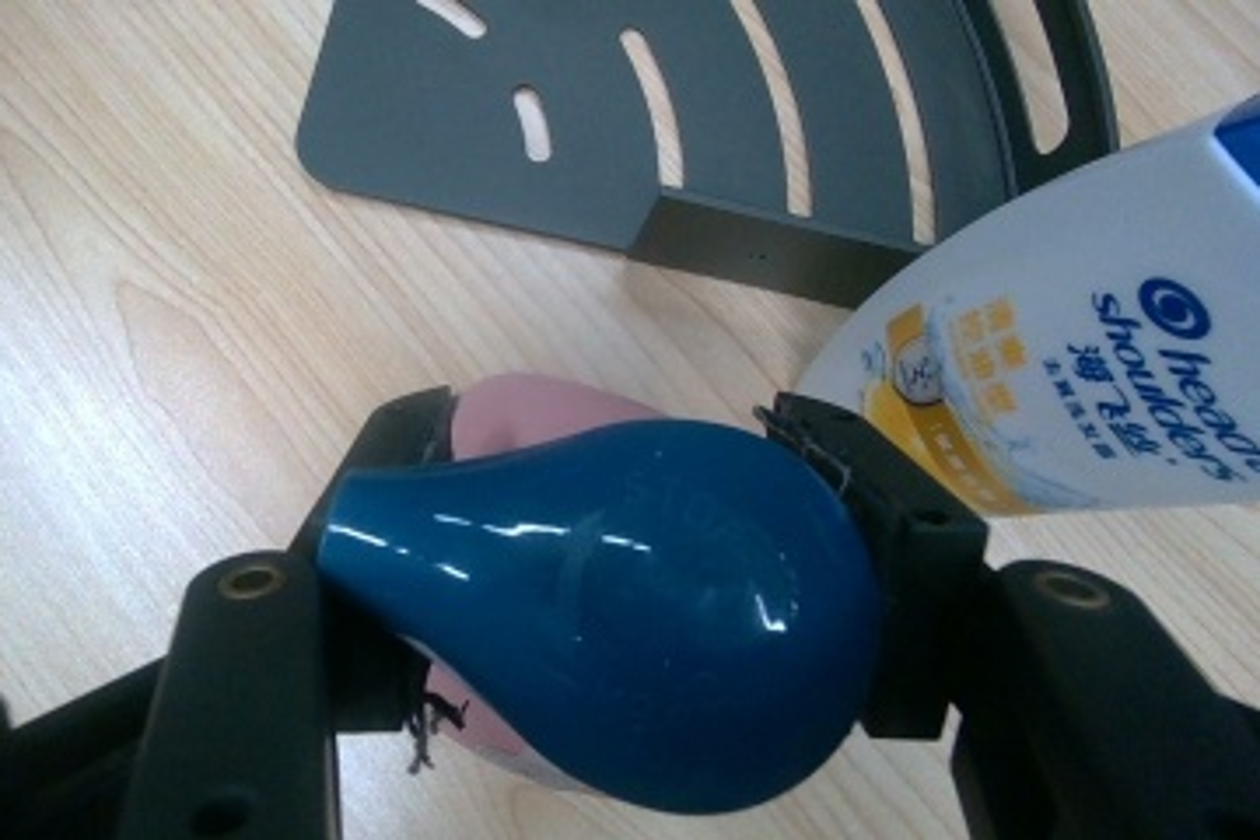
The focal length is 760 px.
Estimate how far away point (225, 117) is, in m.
0.222
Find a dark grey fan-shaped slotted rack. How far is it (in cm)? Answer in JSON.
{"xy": [407, 131], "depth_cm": 22.4}
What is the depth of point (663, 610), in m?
0.070
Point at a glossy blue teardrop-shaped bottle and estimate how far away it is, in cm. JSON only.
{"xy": [621, 568], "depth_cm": 7.1}
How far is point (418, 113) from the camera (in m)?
0.225
